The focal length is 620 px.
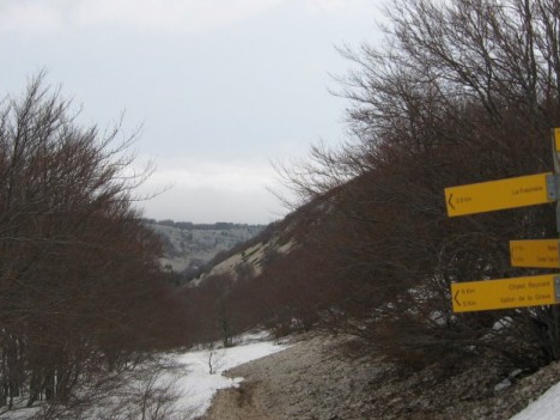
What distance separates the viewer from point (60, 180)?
39.1ft

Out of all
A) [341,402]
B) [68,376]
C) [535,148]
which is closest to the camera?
[535,148]

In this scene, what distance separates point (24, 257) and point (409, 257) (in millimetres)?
8359

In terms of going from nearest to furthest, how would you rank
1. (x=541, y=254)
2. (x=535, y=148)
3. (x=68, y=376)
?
(x=541, y=254) < (x=535, y=148) < (x=68, y=376)

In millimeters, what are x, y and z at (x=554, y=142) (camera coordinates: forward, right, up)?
(3618, 1593, 388)

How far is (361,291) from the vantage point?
15792 mm

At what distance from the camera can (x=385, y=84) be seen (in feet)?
47.0

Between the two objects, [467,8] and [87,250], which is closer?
[467,8]

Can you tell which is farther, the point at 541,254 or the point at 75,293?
the point at 75,293

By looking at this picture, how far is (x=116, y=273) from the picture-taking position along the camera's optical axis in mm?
21421

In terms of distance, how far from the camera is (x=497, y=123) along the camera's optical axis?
12847 mm

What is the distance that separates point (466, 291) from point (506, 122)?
31.1 feet

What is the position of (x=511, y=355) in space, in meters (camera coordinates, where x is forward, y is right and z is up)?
(13.91, 5.21, -3.29)

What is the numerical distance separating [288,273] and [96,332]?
485 inches

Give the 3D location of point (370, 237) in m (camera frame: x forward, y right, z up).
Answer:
(14.62, 2.14, -0.65)

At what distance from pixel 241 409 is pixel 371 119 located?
42.5ft

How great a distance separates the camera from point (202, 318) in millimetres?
62566

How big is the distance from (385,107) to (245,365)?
2589cm

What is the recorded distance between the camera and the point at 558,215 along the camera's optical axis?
3.52 meters

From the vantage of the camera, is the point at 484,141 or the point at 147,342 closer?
the point at 484,141

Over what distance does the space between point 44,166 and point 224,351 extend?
37779 millimetres

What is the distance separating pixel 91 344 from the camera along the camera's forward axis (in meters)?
16.0

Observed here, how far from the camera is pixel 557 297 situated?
3547 millimetres
